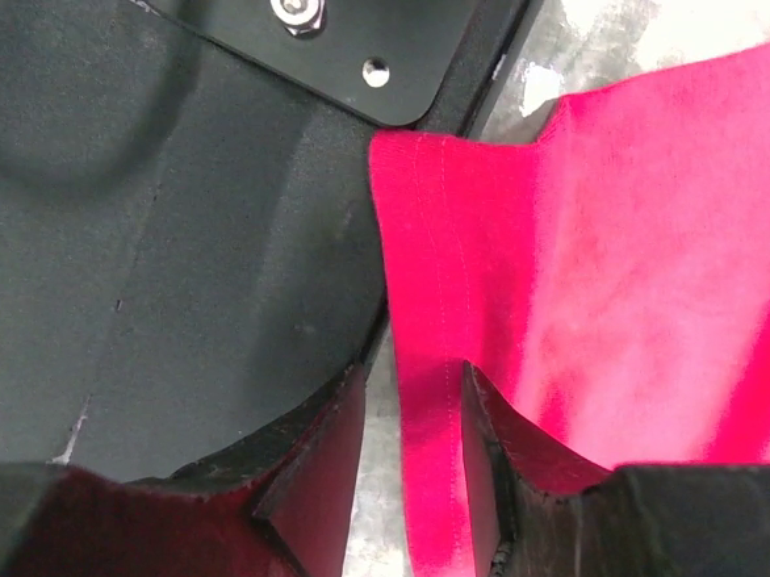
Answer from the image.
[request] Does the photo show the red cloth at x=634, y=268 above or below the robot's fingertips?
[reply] above
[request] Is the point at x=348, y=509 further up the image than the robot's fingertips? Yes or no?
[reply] no
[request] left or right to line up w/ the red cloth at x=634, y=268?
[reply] right
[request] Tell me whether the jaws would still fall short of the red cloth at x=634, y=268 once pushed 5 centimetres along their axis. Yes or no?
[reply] no
